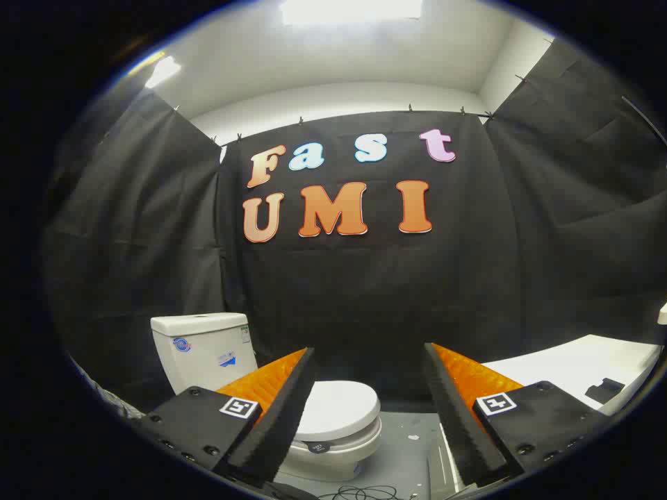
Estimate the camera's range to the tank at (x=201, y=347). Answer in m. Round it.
0.57 meters

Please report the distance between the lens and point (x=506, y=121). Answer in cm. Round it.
94 centimeters

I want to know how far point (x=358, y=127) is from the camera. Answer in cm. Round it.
138 centimeters

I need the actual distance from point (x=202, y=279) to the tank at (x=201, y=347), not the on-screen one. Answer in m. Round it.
1.07 meters

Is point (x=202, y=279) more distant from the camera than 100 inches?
nope

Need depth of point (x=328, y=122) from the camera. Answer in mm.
1485 millimeters

